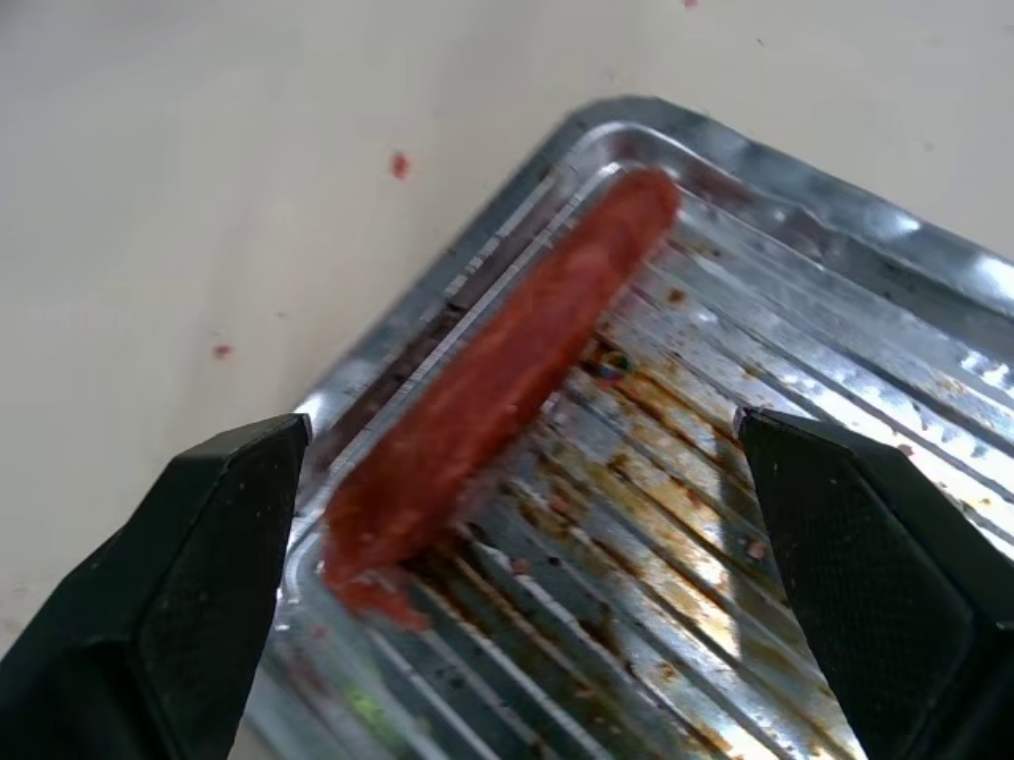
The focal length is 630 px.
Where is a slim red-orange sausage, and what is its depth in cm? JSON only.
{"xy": [499, 382], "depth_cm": 11.9}
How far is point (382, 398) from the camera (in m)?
0.129
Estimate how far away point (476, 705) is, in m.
0.110
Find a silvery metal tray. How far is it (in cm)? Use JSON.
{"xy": [824, 317], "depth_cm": 12.3}
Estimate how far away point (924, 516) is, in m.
0.064
